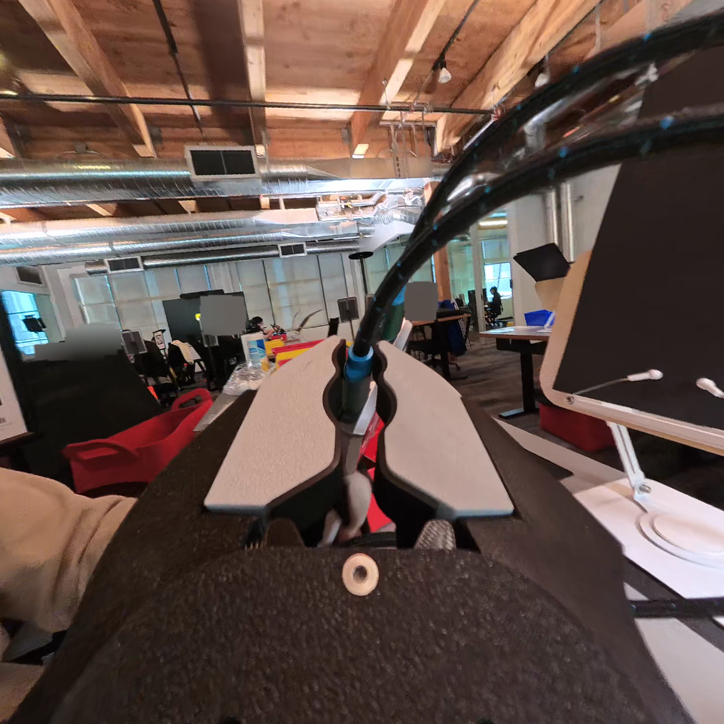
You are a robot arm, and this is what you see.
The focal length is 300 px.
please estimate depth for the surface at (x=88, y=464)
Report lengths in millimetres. Depth: 817 millimetres.
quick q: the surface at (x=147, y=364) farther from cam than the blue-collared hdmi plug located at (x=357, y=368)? Yes
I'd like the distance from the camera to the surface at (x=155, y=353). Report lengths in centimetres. The surface at (x=155, y=353) sits about 397.6 centimetres away.
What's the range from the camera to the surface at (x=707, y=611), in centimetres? Approximately 27.8 centimetres.
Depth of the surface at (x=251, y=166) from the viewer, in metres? Somewhere near 3.260 metres.
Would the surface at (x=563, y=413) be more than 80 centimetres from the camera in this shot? Yes
